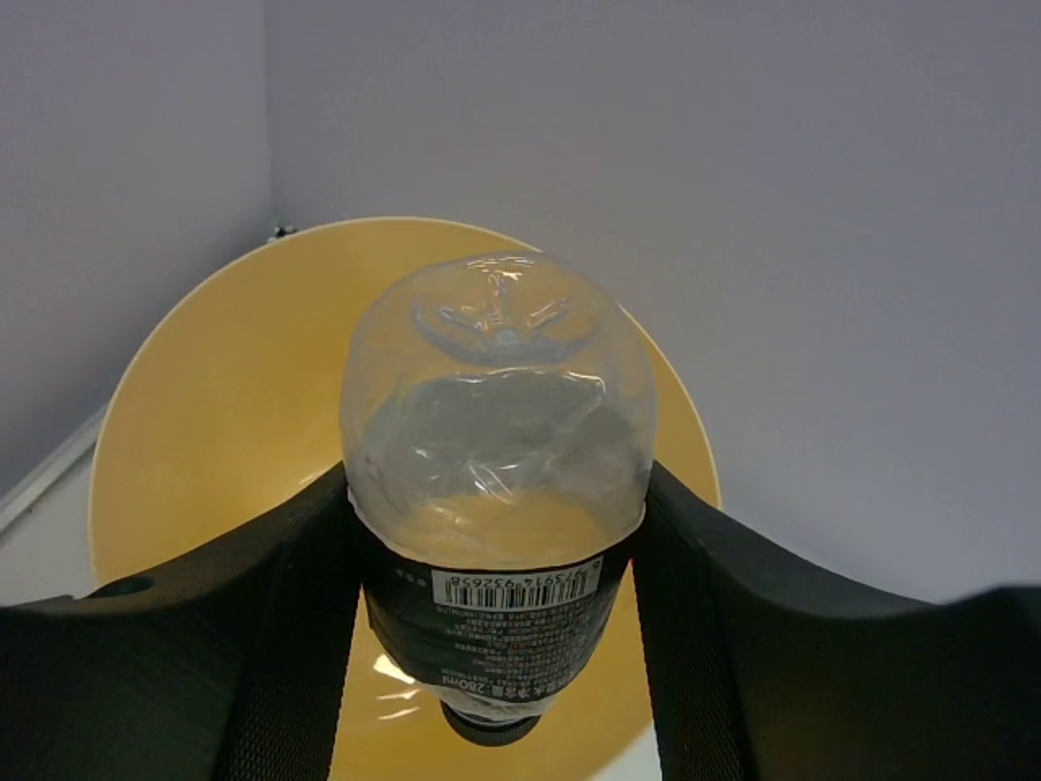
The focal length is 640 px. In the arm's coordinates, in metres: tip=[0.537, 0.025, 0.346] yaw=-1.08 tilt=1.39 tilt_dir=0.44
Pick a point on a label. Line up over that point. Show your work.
Label: at (508, 638)
Spot straight below the gripper: (496, 500)
Gap right in the image ≈ -0.003 m
Gap up in the image ≈ -0.035 m
Image right, in the arm's axes = (cos(yaw), sin(yaw)) = (cos(-1.08), sin(-1.08)) = (0.471, -0.882)
Image up, in the arm's axes = (-sin(yaw), cos(yaw)) = (0.882, 0.471)
Move = gap right · image right + gap up · image up = -0.003 · (0.471, -0.882) + (-0.035) · (0.882, 0.471) = (-0.032, -0.014) m
Target = tip + move = (0.537, 0.025) + (-0.032, -0.014) = (0.505, 0.011) m
Length of the move = √((-0.032)² + (-0.014)²) = 0.035 m
Lined up before moving (within 0.02 m)? 0.035 ≥ 0.02, so no
